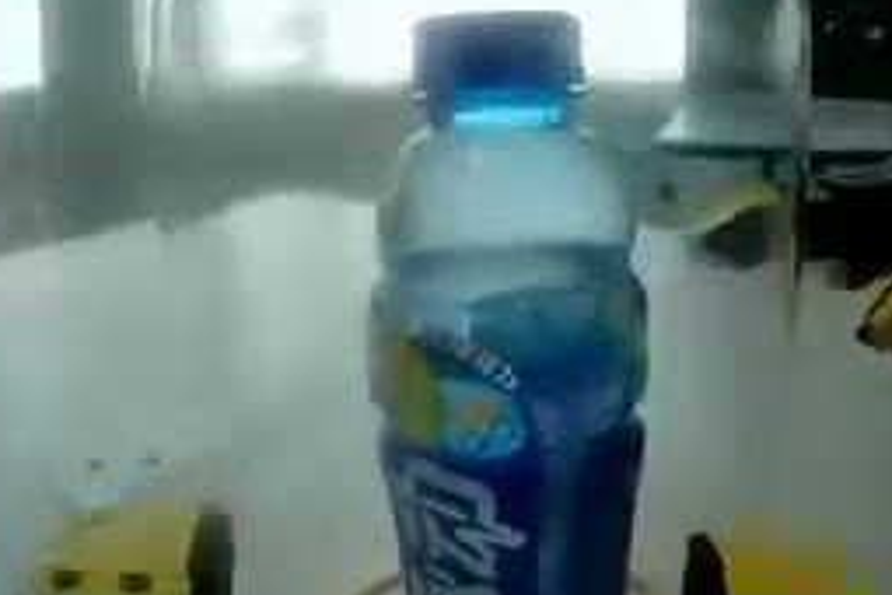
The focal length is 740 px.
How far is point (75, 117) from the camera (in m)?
2.25
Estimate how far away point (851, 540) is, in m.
0.29
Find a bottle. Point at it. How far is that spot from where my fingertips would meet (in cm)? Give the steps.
Where the fingertips would meet: pixel (459, 493), depth ≈ 12.4 cm
Bottle: pixel (515, 393), depth ≈ 15.6 cm
Forward = object depth − fingertip depth = 15.6 − 12.4 = 3.2 cm
Right of the fingertips ≈ 1.2 cm
Down from the fingertips ≈ -1.1 cm
Total distance = √(forward² + right² + down²) = √(3.2² + 1.2² + (-1.1)²) = 3.6 cm
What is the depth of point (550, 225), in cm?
15.4
